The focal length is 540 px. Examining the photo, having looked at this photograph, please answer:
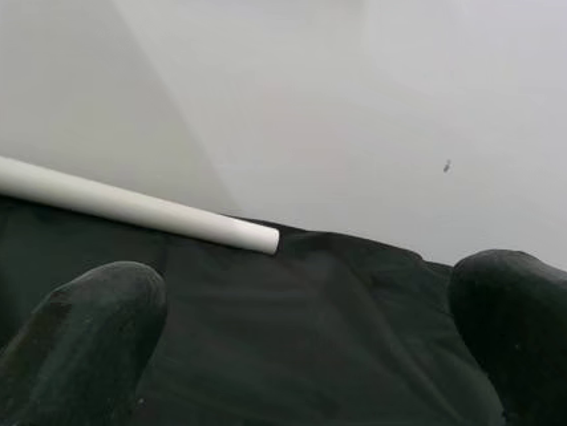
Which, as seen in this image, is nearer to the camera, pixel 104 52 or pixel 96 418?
pixel 96 418

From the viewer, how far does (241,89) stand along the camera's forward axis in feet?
1.717

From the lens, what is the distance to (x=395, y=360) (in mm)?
411

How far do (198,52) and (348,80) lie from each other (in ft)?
0.485

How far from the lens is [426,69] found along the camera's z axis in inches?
21.06

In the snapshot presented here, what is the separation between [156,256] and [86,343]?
426 mm

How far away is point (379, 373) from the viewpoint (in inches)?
15.48

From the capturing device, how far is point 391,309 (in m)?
0.484

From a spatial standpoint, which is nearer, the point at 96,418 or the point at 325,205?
the point at 96,418

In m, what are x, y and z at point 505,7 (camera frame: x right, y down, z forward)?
(0.211, -0.196, 0.523)

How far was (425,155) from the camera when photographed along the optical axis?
553mm

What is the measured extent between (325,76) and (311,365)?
11.19 inches

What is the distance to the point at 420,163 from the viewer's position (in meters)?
0.554

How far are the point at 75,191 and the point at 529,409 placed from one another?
1.584 feet

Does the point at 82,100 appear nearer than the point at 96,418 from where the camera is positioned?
No

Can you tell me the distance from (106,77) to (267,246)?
0.735 feet

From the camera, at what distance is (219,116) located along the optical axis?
525 millimetres

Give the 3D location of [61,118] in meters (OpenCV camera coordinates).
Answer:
(-0.215, -0.091, 0.514)

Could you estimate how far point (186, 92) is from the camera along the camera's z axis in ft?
1.696

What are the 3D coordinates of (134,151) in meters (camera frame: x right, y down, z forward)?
(-0.146, -0.060, 0.523)

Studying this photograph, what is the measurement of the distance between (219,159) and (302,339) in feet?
0.673
